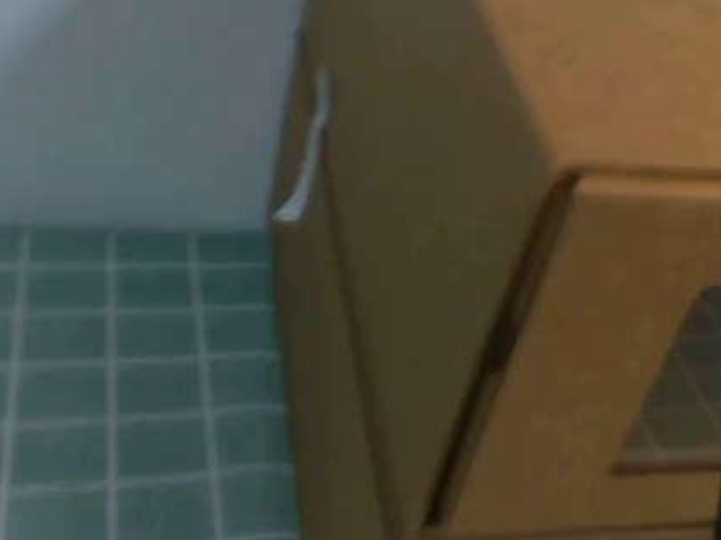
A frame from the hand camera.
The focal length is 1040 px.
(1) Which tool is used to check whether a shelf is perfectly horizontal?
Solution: A spirit level
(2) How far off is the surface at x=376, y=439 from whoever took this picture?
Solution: 37.3 cm
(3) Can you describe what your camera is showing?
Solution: A blurry, close view of a brown, boxy cabinet-like object with a windowed front panel, beside green tiles with pale lines and a pale wall.
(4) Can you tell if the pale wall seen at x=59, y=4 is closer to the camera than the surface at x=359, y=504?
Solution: no
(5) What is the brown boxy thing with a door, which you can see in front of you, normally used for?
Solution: It looks like a cabinet, which is normally used for storing things.
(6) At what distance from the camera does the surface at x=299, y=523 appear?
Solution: 50.8 cm
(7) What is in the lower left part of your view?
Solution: Green tiles with pale lines
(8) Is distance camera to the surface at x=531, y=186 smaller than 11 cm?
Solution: no
